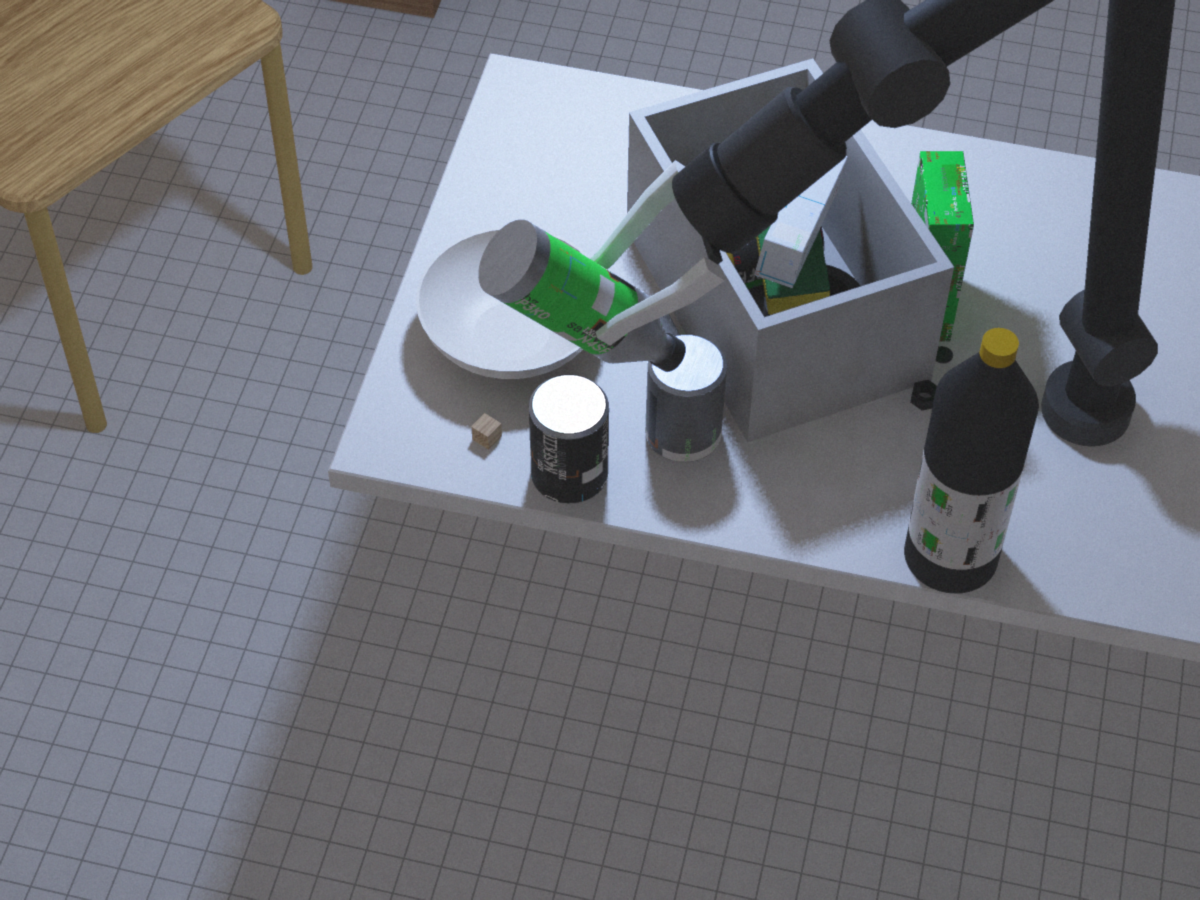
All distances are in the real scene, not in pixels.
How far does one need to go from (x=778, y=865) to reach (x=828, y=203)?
0.87 metres

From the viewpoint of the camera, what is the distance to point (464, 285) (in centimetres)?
227.2

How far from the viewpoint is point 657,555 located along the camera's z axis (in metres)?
2.90

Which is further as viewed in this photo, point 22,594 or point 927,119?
point 927,119

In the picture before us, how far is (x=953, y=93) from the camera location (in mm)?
3410

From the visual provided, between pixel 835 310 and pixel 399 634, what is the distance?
37.88 inches

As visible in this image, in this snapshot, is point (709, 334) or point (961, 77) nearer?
point (709, 334)

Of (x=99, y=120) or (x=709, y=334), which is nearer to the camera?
(x=709, y=334)

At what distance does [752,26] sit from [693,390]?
5.082 ft

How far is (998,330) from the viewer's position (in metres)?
1.86

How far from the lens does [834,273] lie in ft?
7.35

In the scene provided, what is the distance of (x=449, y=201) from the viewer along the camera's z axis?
2.37m

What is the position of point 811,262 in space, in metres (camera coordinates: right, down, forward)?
(0.203, -0.180, 2.166)

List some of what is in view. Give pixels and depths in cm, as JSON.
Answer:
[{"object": "can", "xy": [687, 403], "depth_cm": 208.5}, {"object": "cube", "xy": [486, 431], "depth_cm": 215.8}]

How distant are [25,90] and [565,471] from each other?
1.05 metres

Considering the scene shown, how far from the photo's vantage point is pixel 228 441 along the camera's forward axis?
9.864 feet

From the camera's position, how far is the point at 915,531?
6.710 feet

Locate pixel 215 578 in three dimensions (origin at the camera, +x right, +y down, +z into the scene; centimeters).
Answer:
(-49.1, 16.4, 287.5)
